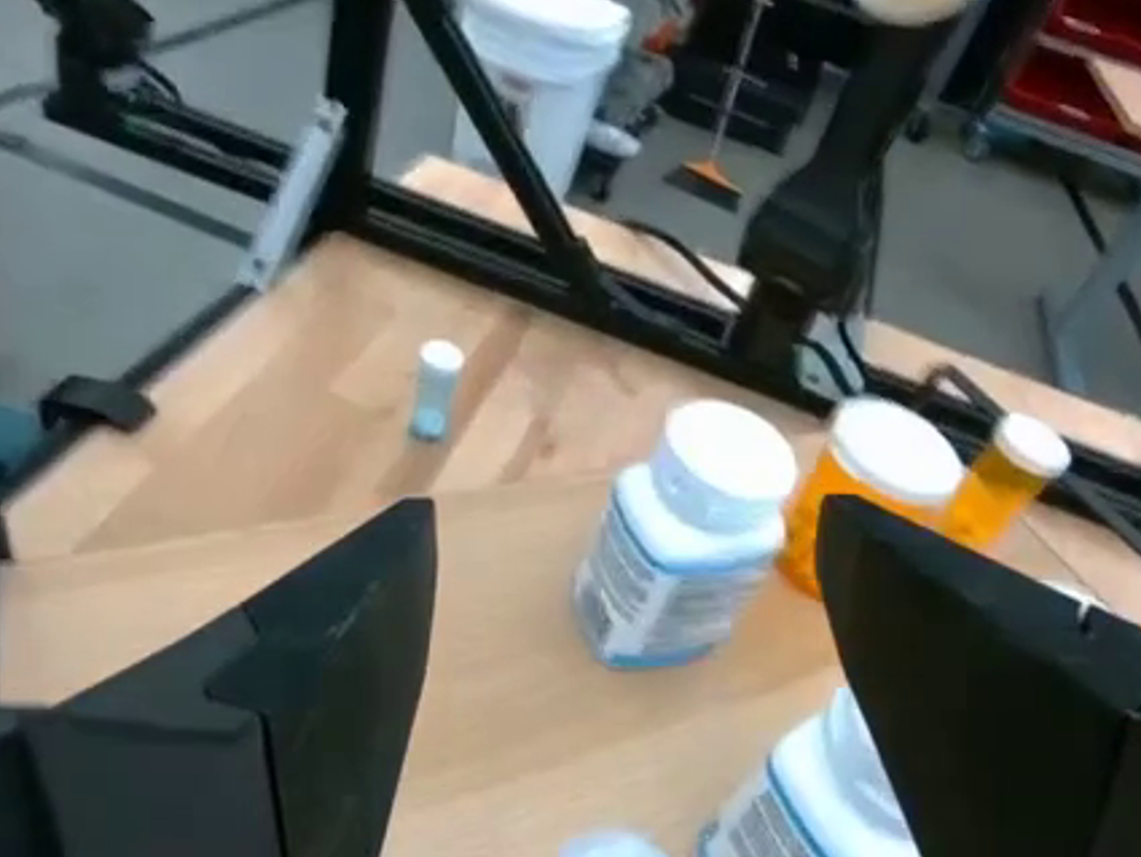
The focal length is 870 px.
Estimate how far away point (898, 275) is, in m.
2.842
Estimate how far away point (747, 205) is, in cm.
294.1
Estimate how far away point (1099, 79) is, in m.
2.398
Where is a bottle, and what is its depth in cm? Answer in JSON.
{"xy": [688, 541], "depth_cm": 24.3}
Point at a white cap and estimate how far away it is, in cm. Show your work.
Pixel: (898, 455)
Endpoints: (832, 419), (959, 483)
Apparent span = √((959 - 832)² + (483 - 419)²) = 142 px
Actual span ≈ 4.6 cm
Distance from the camera = focal length · actual span / apparent span = 870 · 4.6 / 142 = 28.2 cm
